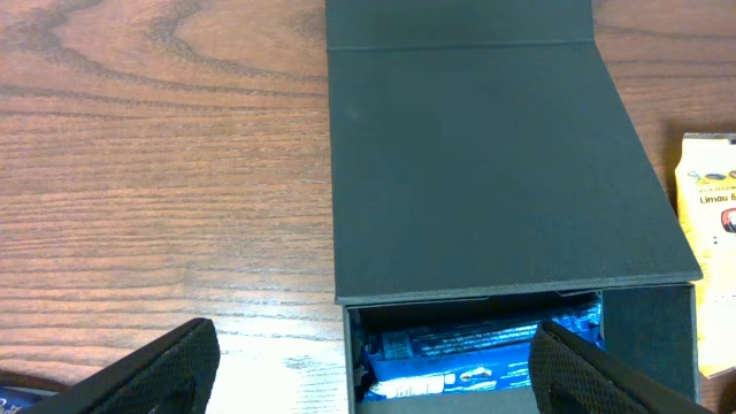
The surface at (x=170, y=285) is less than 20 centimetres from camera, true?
No
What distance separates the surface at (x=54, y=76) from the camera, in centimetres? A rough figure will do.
It's about 26 centimetres away.
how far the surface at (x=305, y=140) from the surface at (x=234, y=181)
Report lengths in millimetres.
Close to 59 millimetres.
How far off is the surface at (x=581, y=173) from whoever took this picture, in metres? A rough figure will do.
Somewhere near 0.23 metres.
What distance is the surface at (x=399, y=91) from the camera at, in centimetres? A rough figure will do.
Roughly 25 centimetres.
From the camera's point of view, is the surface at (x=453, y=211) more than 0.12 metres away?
Yes
